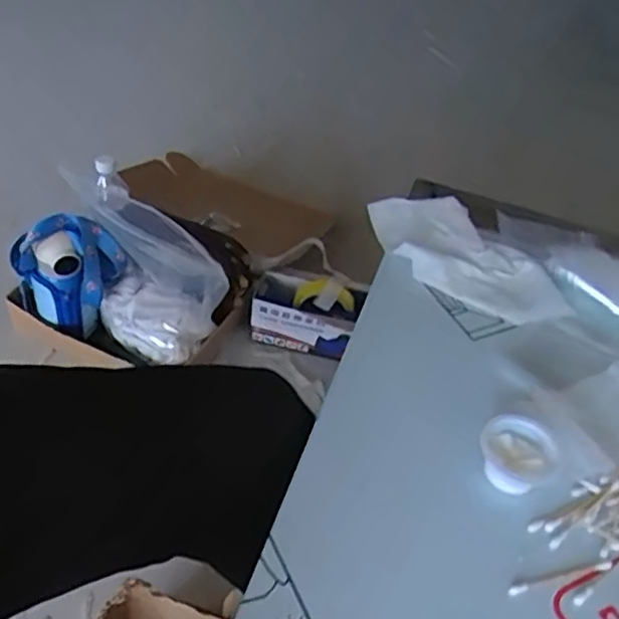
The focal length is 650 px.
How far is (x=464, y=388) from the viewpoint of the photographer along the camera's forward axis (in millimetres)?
508

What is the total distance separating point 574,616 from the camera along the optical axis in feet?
1.273

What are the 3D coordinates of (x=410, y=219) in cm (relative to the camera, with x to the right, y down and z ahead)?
(9.9, -8.8, 63.7)

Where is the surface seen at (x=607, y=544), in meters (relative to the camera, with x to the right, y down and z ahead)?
(0.192, 0.151, 0.418)

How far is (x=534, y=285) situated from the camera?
584 millimetres

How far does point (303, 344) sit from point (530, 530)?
0.691 meters

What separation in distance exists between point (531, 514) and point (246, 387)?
8.33 inches

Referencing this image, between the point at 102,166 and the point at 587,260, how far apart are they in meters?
0.769

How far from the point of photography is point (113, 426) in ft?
1.506

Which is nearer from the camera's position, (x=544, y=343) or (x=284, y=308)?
(x=544, y=343)

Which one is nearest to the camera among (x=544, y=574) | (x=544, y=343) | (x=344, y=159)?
(x=544, y=574)

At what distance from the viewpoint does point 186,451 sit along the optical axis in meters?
0.474

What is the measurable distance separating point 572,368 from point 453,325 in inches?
3.94

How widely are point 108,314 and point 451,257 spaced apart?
0.612m

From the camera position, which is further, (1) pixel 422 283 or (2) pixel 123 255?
(2) pixel 123 255

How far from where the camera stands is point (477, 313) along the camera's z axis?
56.1 centimetres

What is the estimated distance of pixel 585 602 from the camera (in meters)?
0.393

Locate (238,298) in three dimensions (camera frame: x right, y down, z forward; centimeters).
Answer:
(-11.3, -1.7, 103.3)

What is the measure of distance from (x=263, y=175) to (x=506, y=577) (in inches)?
60.70

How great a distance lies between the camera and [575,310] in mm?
576

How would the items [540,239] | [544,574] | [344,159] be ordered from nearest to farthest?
1. [544,574]
2. [540,239]
3. [344,159]

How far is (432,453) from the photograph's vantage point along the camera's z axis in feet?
1.559
